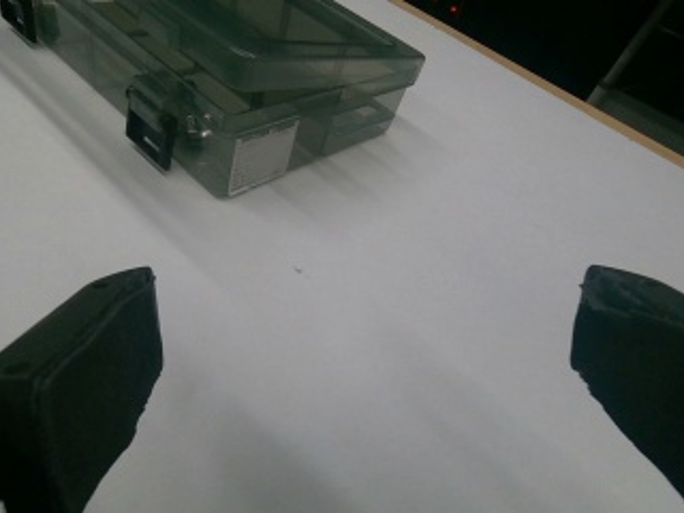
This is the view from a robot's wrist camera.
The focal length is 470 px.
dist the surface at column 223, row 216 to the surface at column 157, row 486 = 4 inches
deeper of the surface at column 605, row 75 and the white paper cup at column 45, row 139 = Not in this picture
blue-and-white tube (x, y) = No blue-and-white tube visible
